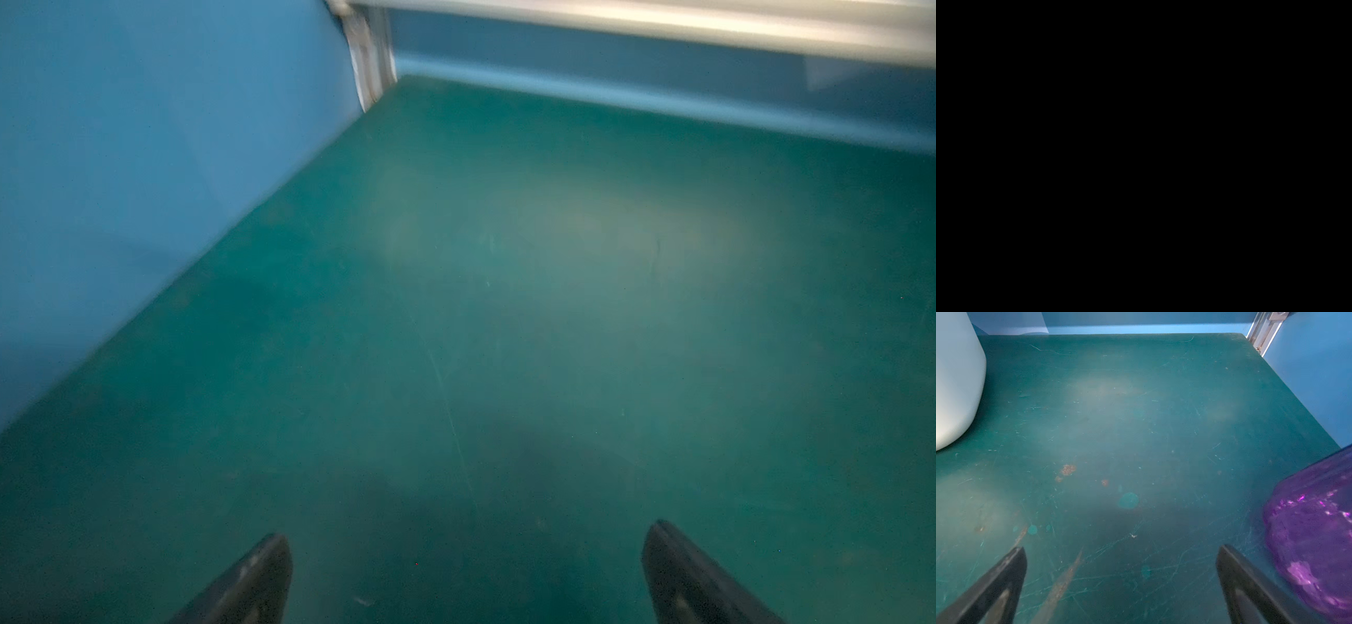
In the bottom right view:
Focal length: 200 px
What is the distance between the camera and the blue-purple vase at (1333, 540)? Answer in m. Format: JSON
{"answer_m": 0.103}

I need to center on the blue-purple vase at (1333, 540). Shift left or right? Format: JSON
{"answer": "right"}

